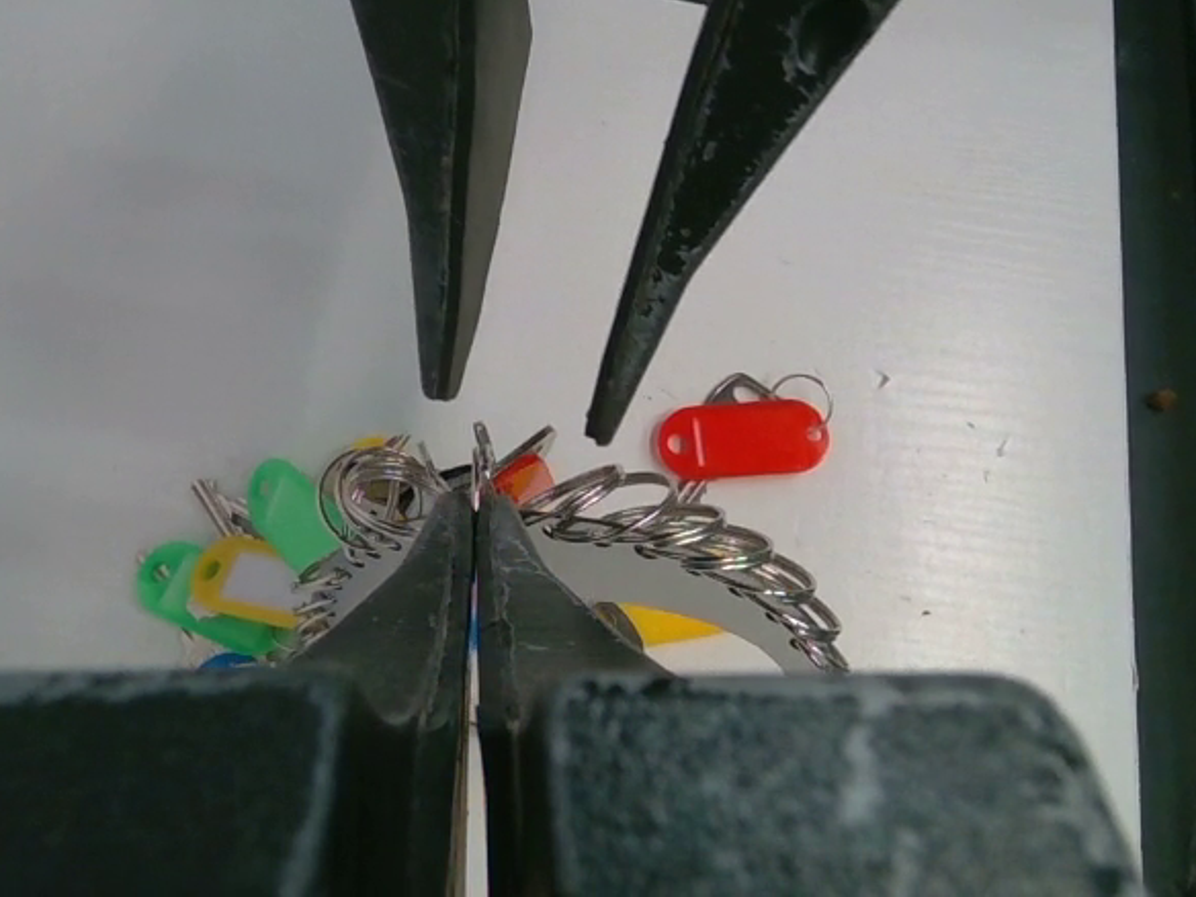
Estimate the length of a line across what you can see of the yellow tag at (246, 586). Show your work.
Physical size: about 2.2 cm
Endpoints: (239, 618), (257, 540)
Size in pixels = sqrt((257 - 239)^2 + (618 - 540)^2) = 80 px
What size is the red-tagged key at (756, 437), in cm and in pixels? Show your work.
Physical size: about 5.0 cm
Endpoints: (656, 445), (827, 432)
Size in pixels = sqrt((827 - 656)^2 + (445 - 432)^2) = 171 px
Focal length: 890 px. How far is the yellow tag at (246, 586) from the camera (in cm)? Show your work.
Depth = focal length * physical size / size in pixels = 890 * 2.2 / 80 = 24.5 cm
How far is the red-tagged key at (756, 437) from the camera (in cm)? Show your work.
Depth = focal length * physical size / size in pixels = 890 * 5.0 / 171 = 26.0 cm
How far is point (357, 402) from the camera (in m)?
0.273
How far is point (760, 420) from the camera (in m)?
0.255
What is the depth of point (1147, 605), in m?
0.251
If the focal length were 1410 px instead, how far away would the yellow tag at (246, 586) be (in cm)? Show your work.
Depth = focal length * physical size / size in pixels = 1410 * 2.2 / 80 = 38.8 cm
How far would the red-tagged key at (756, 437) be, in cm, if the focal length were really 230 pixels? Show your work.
Depth = focal length * physical size / size in pixels = 230 * 5.0 / 171 = 6.7 cm
